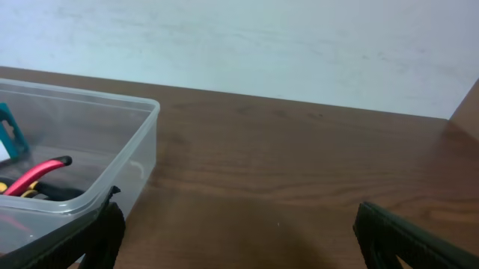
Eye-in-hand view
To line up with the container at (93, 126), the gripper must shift left.
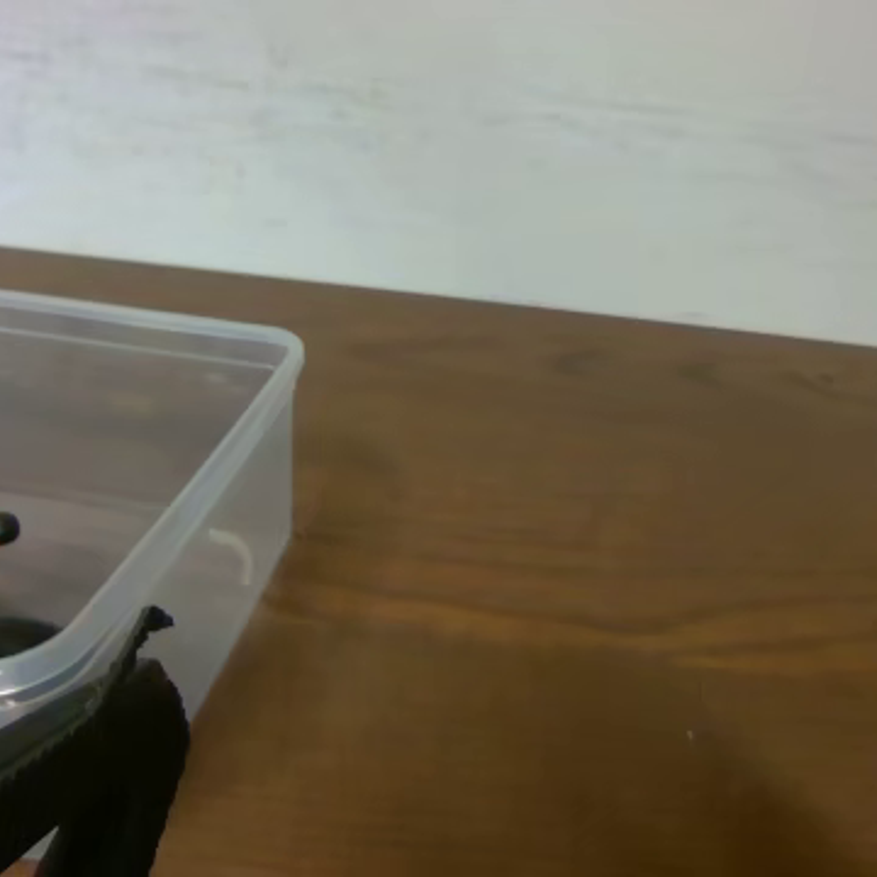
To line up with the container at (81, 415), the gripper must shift left.
